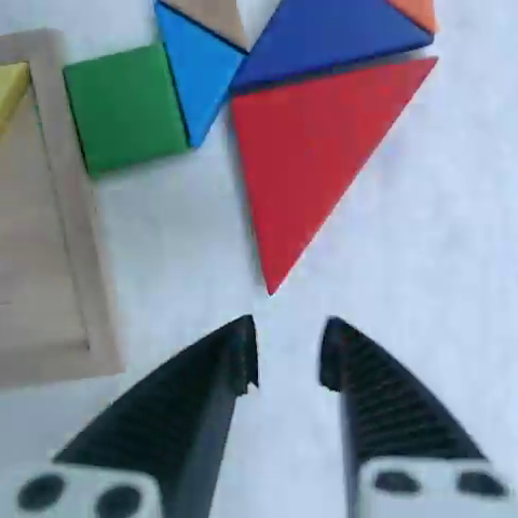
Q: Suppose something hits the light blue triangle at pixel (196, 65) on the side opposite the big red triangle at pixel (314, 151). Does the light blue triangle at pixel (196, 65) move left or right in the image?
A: right
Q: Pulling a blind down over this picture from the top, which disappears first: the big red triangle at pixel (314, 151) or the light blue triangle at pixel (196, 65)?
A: the light blue triangle
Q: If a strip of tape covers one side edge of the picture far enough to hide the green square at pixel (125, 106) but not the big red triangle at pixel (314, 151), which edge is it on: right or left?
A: left
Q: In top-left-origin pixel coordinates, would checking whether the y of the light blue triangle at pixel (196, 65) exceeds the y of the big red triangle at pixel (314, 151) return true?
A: no
